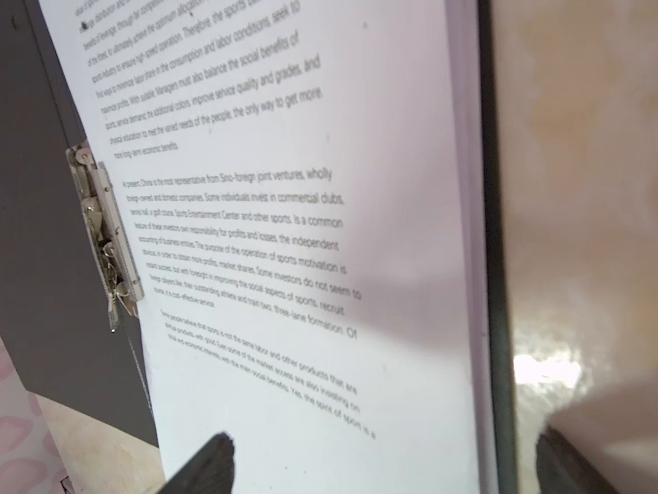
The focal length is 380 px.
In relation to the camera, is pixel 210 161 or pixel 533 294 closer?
pixel 533 294

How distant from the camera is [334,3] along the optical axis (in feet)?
0.293

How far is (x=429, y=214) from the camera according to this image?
0.089m

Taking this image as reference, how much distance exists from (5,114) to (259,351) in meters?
0.241

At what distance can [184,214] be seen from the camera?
0.166 m

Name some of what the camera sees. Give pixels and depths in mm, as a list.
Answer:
- files (315,249): 119 mm

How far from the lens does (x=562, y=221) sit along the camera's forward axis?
0.072 meters

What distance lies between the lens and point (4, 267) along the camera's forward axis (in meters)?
0.375

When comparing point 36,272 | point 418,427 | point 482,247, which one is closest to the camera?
point 482,247

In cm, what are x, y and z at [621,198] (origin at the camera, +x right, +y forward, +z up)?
(5.5, 6.3, 0.8)

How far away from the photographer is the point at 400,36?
8.1 cm

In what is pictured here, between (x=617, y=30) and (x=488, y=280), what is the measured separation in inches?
2.07

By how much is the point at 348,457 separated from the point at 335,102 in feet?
0.374

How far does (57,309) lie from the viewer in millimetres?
319

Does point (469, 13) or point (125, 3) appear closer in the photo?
point (469, 13)

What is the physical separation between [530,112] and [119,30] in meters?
0.160

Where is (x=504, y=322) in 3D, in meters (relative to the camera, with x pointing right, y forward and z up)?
(0.043, 0.087, -0.017)

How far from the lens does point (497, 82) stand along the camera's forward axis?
7.3 cm
